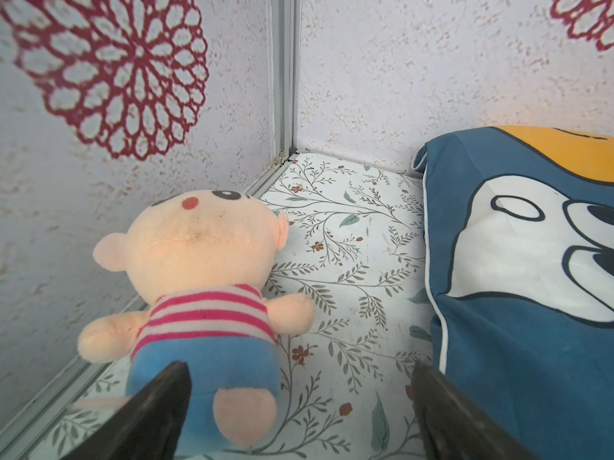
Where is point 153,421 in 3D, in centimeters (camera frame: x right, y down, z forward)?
(-4.0, 4.7, 6.8)

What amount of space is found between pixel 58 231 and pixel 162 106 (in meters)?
0.140

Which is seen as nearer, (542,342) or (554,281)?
(542,342)

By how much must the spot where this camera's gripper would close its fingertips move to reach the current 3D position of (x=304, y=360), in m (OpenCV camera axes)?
(-0.003, 0.044, 0.101)

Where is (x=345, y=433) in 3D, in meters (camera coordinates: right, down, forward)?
(0.025, 0.122, 0.165)

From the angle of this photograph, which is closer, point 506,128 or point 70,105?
point 70,105

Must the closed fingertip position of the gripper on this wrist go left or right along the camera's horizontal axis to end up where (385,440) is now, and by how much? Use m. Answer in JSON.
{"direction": "right", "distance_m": 0.048}

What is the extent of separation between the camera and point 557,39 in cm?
27.6

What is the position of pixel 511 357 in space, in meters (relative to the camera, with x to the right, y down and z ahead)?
(0.108, 0.063, 0.134)

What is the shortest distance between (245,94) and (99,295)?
28.6 centimetres

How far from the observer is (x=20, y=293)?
0.654 feet

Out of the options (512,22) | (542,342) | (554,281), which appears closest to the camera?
(542,342)

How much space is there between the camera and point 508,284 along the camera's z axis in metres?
0.165

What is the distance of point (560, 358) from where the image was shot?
12.6 cm

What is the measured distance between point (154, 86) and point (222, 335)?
0.771ft

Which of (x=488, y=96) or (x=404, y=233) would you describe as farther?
(x=488, y=96)

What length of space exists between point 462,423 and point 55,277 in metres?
0.293

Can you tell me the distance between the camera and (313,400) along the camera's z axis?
179 millimetres

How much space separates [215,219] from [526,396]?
195 millimetres

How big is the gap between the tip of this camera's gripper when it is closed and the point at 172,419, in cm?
4.6

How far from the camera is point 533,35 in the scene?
0.282 metres

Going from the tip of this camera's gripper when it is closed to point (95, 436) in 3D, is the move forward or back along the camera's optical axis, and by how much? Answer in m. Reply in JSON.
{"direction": "back", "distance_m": 0.037}

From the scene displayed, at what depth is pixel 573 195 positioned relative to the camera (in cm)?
20.9

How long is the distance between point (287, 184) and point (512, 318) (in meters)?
0.280

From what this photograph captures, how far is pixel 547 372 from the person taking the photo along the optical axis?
12.3cm

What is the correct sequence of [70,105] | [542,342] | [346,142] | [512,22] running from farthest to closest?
1. [346,142]
2. [512,22]
3. [70,105]
4. [542,342]

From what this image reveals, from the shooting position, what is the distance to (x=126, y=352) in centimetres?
15.3
